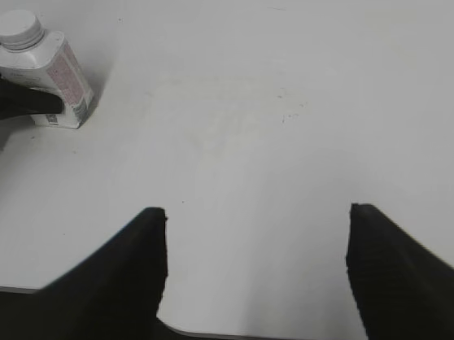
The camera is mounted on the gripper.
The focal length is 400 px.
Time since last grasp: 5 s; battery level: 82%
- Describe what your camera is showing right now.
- A mostly bare white surface with a white bottle in the upper left corner, a dark object beside it, and two dark gripper fingers at the bottom.
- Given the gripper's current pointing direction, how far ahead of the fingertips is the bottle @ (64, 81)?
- Estimated 30.4cm.
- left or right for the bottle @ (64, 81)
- The answer is left.
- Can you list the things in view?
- White bottle, white tabletop, dark gripper fingers
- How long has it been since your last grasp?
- 5 seconds
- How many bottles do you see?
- I see one bottle.
